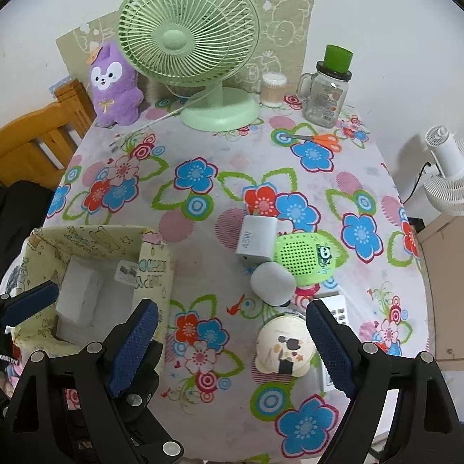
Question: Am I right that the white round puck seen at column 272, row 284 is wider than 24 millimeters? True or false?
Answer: True.

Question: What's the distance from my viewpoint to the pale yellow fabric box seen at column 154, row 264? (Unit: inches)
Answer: 8.3 inches.

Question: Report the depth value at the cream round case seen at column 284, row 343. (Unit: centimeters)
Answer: 24.1 centimeters.

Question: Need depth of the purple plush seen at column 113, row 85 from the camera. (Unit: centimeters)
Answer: 33.1 centimeters.

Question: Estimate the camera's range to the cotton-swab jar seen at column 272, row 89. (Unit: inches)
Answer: 15.2 inches.

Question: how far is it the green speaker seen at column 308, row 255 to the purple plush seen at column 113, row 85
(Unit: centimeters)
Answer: 50.8 centimeters.

